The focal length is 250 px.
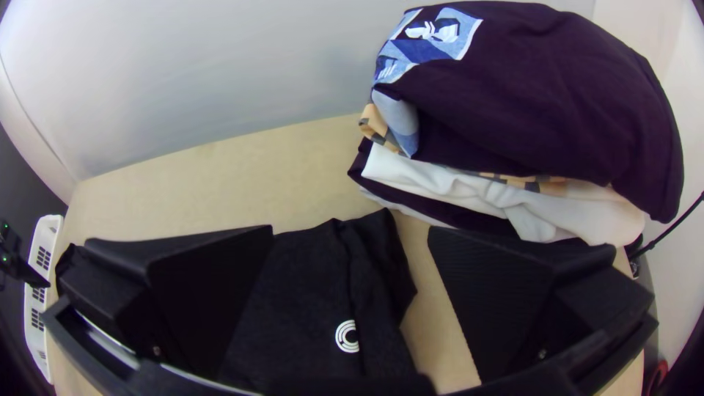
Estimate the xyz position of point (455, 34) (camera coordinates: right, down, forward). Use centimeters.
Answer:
(8.2, -10.6, 16.8)

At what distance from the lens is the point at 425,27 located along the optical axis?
182 mm

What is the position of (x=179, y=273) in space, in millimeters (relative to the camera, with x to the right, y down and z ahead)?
(-44, 27, 48)

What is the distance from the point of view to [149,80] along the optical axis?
0.392 meters

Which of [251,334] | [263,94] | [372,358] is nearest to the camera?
[372,358]

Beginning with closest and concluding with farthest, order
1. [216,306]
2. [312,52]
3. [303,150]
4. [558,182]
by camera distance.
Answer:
[216,306], [558,182], [303,150], [312,52]

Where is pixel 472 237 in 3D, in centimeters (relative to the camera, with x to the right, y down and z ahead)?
(3.9, 2.3, 7.4)

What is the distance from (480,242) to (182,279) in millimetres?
85

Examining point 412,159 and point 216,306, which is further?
point 412,159

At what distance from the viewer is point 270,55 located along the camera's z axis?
42.0 centimetres

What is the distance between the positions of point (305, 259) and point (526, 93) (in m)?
0.248

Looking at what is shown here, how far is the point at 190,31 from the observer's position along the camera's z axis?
1.130 feet

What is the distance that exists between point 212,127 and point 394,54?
0.500 metres

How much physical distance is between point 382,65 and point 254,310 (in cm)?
26.2

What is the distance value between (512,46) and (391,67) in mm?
97

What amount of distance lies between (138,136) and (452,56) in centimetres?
73.0

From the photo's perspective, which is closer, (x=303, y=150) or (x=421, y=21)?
(x=421, y=21)

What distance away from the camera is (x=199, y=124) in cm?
51.1

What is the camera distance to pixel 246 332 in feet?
0.671

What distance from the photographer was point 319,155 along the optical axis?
0.349m

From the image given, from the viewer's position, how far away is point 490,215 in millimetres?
201

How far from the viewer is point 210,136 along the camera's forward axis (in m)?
0.544

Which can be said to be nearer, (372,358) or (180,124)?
(372,358)
